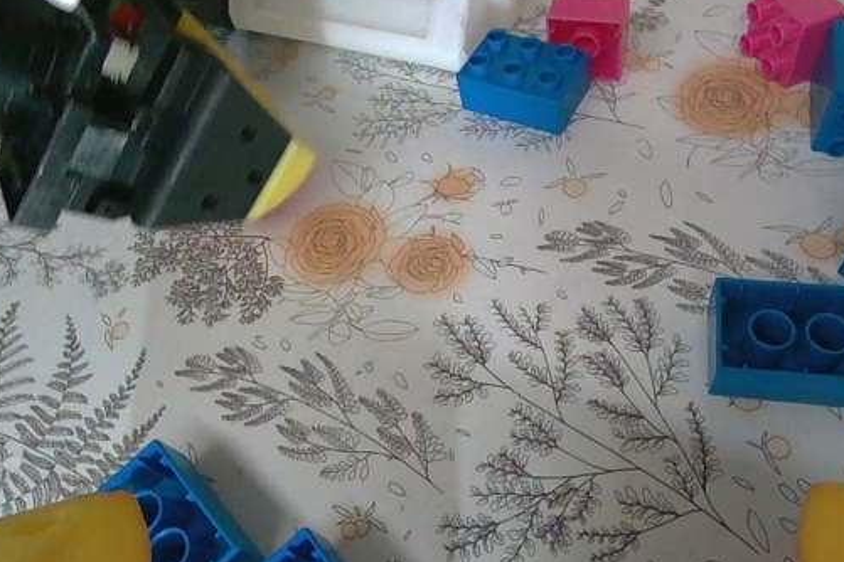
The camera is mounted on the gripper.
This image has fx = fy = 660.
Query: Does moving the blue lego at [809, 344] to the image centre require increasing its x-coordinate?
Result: no
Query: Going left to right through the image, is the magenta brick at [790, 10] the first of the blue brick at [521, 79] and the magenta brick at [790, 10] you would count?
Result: no
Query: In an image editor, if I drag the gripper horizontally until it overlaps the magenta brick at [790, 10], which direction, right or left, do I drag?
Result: right
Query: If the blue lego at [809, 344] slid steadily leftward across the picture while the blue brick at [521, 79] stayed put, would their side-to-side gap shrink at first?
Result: yes
